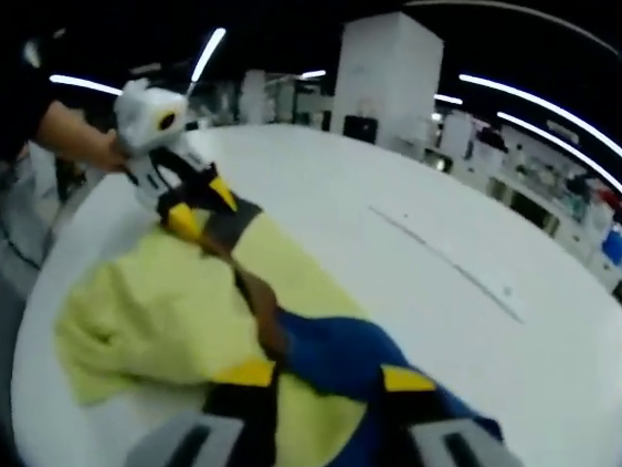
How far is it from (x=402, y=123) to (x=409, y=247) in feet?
9.31

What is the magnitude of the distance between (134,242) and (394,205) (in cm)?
43.0

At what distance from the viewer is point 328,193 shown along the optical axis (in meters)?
0.43

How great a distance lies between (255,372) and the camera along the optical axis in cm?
9.1

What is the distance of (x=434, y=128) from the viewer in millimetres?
2107

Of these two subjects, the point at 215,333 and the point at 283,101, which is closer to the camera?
the point at 215,333

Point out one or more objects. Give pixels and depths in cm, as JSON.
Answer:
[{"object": "blue sleeve", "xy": [335, 353], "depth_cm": 13.2}]

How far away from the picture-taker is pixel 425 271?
0.804ft

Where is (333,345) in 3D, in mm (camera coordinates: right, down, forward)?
(14, 72, 136)

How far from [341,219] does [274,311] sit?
0.685ft

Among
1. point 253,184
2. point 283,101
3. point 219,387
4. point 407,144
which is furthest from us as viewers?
point 283,101

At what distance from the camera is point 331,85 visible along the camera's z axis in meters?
2.91

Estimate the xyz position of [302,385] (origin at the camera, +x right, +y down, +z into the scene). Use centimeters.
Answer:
(-0.7, 9.3, 12.1)

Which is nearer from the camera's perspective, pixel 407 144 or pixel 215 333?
pixel 215 333

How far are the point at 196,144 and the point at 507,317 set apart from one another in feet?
3.73

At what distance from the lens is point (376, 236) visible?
1.002 feet

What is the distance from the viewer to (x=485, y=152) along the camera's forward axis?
164.1 centimetres

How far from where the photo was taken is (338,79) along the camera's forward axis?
2766 mm
